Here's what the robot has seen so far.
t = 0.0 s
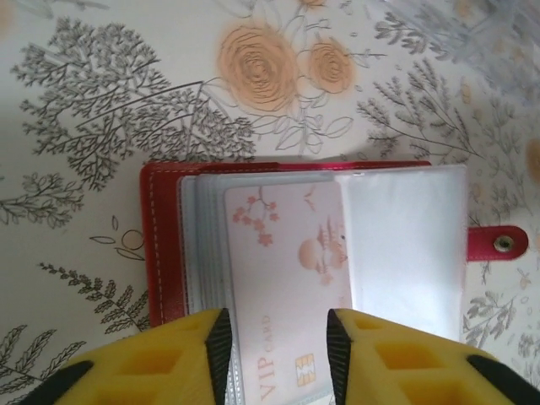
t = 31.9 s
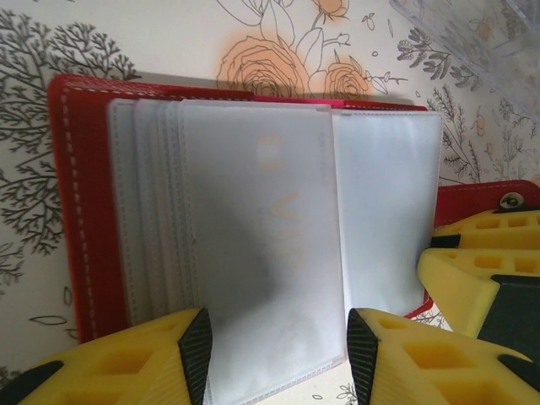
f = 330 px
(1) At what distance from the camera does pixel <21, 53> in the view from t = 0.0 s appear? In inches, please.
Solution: 4.1 inches
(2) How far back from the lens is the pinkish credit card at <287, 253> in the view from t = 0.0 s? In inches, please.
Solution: 5.0 inches
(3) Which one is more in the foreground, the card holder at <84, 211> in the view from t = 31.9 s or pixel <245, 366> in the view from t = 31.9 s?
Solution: the card holder at <84, 211> in the view from t = 31.9 s
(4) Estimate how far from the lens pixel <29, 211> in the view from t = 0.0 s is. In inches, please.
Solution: 4.0 inches
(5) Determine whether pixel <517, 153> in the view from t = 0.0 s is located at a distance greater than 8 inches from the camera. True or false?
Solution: true
